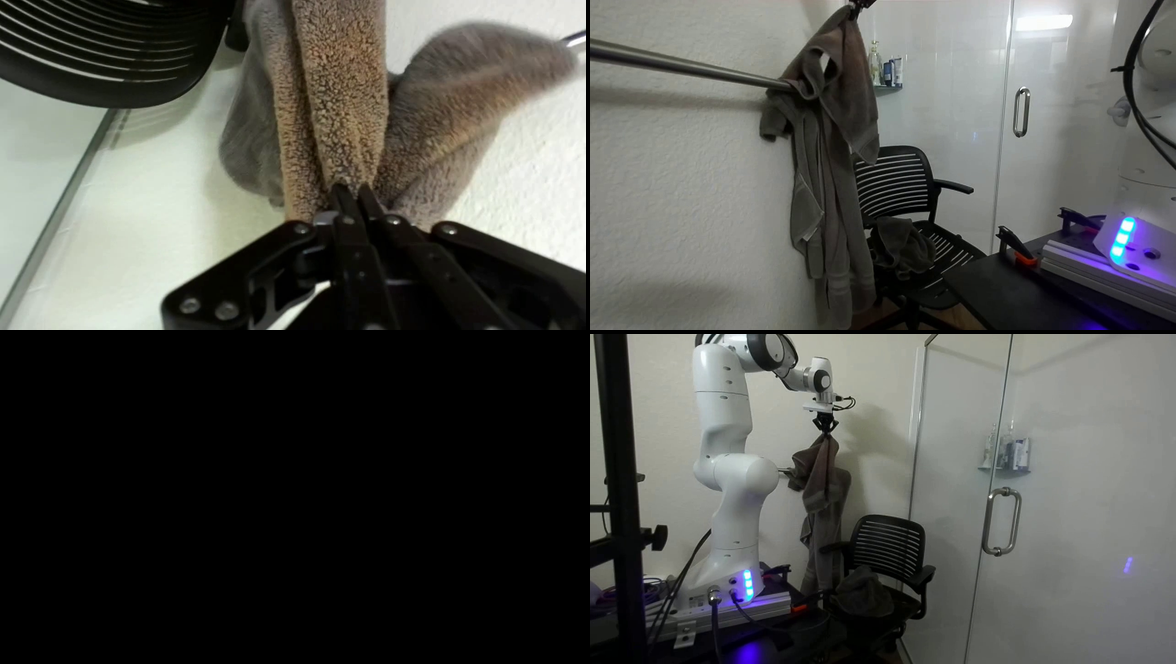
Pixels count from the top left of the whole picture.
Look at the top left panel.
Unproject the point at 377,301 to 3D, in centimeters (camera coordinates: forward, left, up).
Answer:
(7.7, -1.9, -3.1)

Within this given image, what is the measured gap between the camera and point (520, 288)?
0.329ft

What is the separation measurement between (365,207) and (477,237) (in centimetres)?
4.3

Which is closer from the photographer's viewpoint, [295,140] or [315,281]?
[315,281]

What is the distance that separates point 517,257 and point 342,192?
7.2cm

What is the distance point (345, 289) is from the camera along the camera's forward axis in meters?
0.083

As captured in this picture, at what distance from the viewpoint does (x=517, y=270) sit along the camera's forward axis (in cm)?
10.0

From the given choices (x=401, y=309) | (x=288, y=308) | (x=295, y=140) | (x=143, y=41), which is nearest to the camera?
(x=401, y=309)

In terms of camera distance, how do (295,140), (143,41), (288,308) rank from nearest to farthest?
(288,308), (295,140), (143,41)

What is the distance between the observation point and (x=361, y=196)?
15.3 cm

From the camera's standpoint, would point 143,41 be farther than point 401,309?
Yes

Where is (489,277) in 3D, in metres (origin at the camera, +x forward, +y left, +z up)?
(0.109, -0.063, -0.036)

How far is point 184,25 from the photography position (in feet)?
2.218

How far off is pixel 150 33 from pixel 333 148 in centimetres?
61.2

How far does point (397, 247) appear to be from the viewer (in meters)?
0.110

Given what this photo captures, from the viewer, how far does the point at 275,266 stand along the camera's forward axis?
0.103m

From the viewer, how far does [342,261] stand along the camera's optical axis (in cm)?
9.6

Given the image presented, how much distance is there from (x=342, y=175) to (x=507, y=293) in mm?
84

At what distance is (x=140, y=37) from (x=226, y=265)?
2.151 ft

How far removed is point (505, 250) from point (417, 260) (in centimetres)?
3.5

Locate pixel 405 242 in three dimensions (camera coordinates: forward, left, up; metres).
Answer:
(0.109, -0.036, -0.025)

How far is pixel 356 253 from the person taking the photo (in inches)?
3.88
